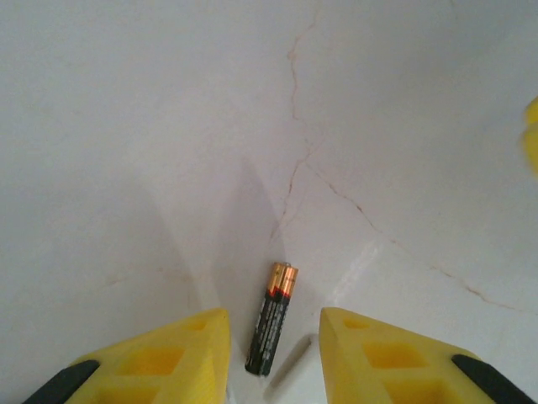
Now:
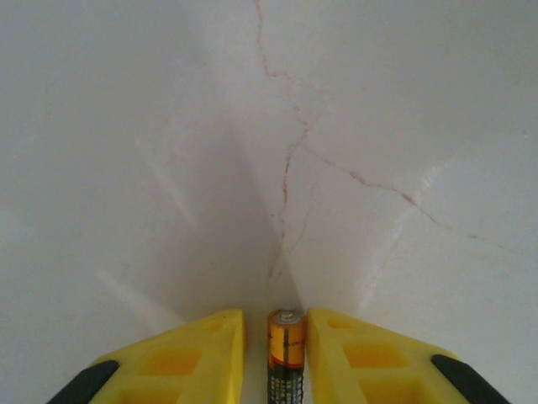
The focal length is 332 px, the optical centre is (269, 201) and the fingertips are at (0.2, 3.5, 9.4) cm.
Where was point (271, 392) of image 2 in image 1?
[266, 313]
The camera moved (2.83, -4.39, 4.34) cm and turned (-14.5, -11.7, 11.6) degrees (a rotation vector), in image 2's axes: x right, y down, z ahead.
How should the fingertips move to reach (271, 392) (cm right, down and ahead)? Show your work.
Same point in image 1: (266, 313)
Lens distortion: small
Corrected for the turn = (266, 313) rotated by (14.5, 11.7, -11.6) degrees = (347, 218)
Shift in y = 218 - 392 = -174 px
Pixels from centre = 218 - 201 = 17 px
Depth = (focal length × move down - pixels from centre × move ahead) / shift = (332 × (-4.39) - 17 × 4.34) / (-174) = (-1457.48 - 73.78) / (-174) = -1531.26 / (-174) = 8.8 cm
Right of the camera = (x - centre x) × depth / focal length = (271 - 269) × 8.8 / 332 = 0.1 cm
Down from the camera = (y - centre y) × depth / focal length = (392 - 201) × 8.8 / 332 = 5.1 cm
Offset = (right, down, depth) - fingertips = (0.1, 5.1, 8.8) - (0.2, 3.5, 9.4) = (-0.1, 1.6, -0.6) cm
Is that point where the fingertips would close? maybe
